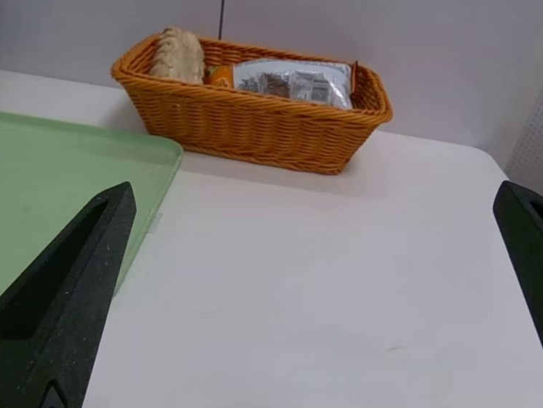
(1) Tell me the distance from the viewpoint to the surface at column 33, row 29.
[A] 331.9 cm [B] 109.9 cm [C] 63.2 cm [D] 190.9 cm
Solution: [C]
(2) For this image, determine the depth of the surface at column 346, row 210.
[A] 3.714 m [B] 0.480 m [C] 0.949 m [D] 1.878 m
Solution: [B]
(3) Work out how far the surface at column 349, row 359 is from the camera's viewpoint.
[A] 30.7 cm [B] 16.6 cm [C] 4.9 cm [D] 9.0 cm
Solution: [A]
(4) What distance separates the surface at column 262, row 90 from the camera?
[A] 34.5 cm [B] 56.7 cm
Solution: [B]
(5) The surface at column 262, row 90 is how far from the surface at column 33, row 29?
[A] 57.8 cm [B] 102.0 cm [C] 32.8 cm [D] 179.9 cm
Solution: [C]
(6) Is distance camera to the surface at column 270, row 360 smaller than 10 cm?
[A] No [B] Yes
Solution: [A]
